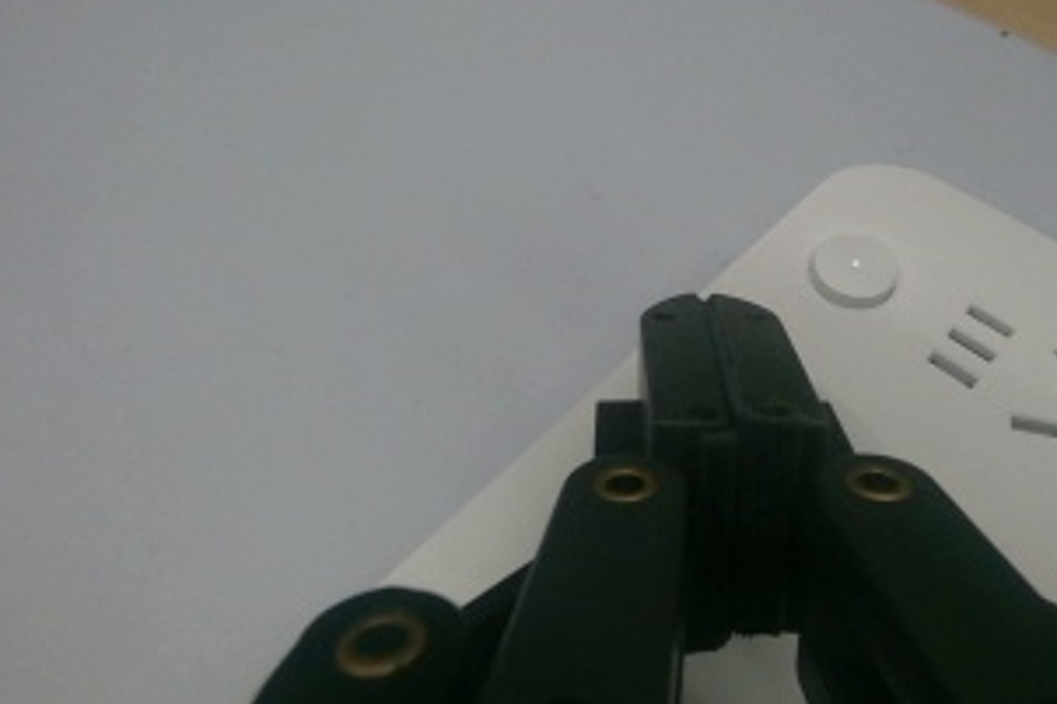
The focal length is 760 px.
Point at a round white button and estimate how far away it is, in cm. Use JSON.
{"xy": [852, 264], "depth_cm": 12.9}
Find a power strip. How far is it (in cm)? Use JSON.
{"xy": [992, 359], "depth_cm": 12.0}
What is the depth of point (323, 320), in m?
0.163
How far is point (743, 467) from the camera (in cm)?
7.3
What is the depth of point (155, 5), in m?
0.234
